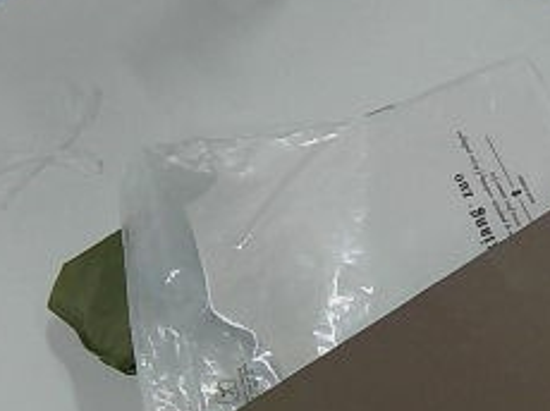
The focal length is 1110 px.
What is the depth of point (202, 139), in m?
0.855
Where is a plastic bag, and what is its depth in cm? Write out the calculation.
Position in the image: (271, 244)
Edges: (131, 318), (530, 66)
Size in the image = sqrt((530 - 131)**2 + (318 - 66)**2) = 472 px
Actual size ~ 36.2 cm
Depth = focal length * actual size / size in the image = 1110 * 36.2 / 472 = 85.1 cm
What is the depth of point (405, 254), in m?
0.782
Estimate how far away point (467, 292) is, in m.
0.627
